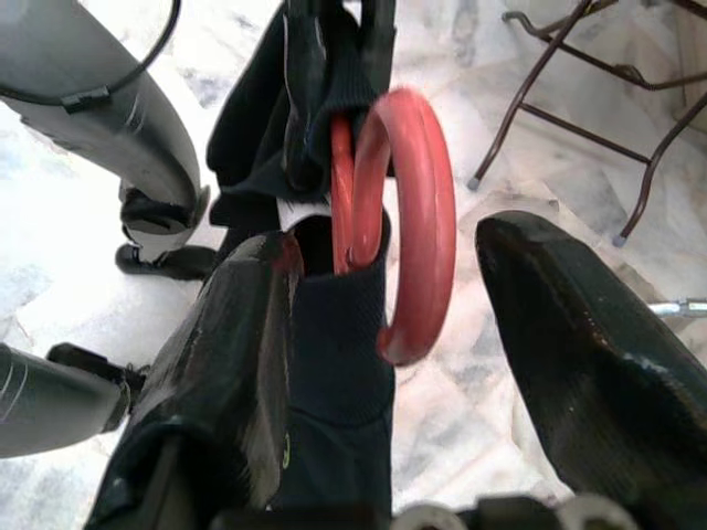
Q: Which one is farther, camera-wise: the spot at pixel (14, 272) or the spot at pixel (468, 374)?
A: The spot at pixel (468, 374)
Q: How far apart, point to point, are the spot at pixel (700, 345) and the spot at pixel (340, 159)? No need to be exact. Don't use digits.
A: One hundred thirty-five centimetres
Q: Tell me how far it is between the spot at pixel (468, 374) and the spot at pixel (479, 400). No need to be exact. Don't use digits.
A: Six centimetres
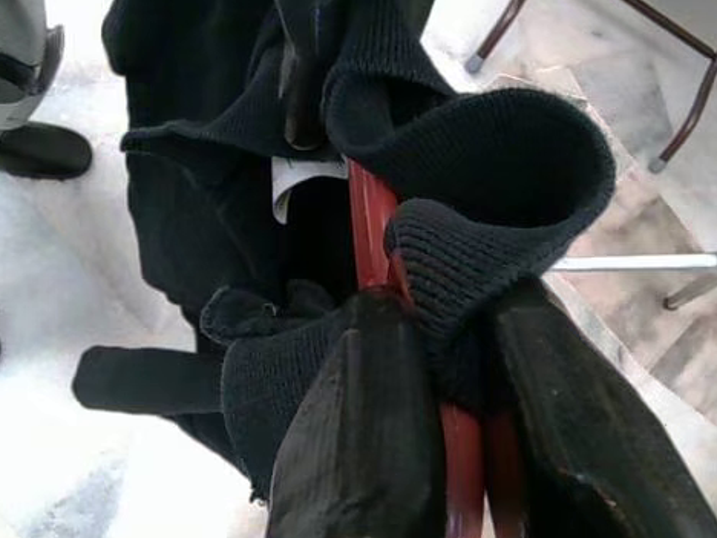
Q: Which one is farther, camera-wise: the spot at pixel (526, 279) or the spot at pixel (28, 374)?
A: The spot at pixel (28, 374)
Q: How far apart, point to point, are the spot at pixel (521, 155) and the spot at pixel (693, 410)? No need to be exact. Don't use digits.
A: One hundred twenty-six centimetres
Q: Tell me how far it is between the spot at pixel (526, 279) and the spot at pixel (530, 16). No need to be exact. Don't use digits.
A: One hundred eleven centimetres
